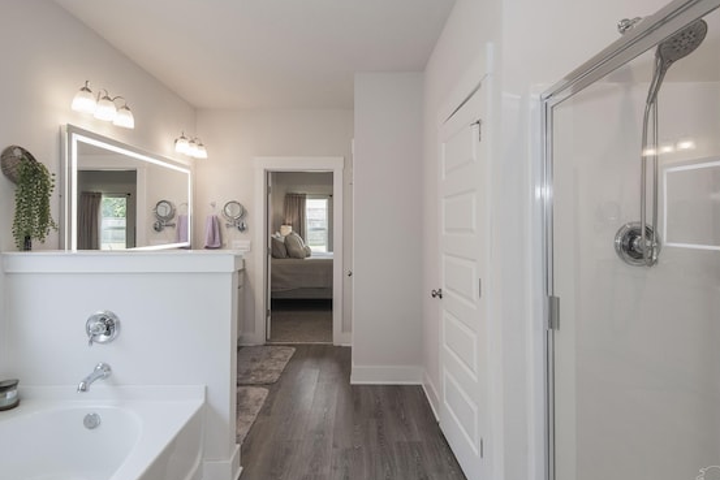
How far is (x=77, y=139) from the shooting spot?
2306mm

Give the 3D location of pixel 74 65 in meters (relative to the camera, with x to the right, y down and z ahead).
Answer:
(-1.81, -1.11, 2.30)

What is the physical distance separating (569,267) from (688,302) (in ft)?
1.19

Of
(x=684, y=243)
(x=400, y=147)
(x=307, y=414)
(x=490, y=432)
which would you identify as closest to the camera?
(x=684, y=243)

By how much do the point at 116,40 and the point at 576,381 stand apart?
11.4 feet

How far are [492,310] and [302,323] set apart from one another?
386 centimetres

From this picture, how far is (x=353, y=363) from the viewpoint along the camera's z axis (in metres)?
3.20

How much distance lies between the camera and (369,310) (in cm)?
320

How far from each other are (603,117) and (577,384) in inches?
39.8

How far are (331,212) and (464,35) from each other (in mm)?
6537

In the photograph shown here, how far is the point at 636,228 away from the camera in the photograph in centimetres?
135

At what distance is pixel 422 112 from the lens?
3154mm

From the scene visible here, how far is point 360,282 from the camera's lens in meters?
3.20

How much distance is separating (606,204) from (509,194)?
1.11 ft

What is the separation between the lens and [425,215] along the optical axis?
120 inches

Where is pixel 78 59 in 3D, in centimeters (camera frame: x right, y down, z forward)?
(-181, -117, 234)

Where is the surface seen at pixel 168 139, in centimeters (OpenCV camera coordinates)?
(-187, -98, 357)

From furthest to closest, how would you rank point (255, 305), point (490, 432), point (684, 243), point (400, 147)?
1. point (255, 305)
2. point (400, 147)
3. point (490, 432)
4. point (684, 243)

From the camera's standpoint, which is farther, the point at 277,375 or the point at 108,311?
the point at 277,375

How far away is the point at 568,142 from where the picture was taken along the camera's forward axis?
1.46 m

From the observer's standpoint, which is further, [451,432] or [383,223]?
[383,223]

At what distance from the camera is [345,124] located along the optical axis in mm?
4189

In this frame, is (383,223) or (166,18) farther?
(383,223)
